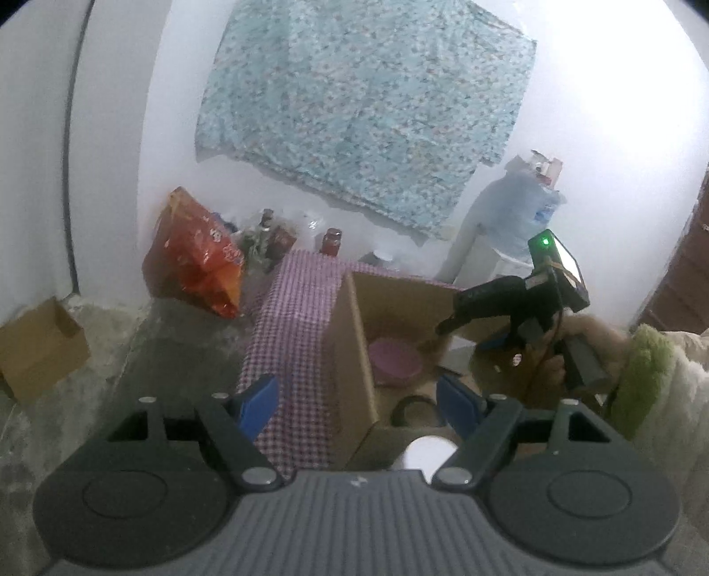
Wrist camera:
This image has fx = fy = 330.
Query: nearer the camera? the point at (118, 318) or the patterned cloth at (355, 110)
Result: point at (118, 318)
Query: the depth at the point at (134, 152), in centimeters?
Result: 68.3
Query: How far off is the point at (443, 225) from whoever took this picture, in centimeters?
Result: 160.5
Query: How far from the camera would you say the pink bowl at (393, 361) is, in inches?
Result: 15.9
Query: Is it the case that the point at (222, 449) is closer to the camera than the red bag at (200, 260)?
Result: Yes.
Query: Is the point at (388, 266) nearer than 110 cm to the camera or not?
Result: No.
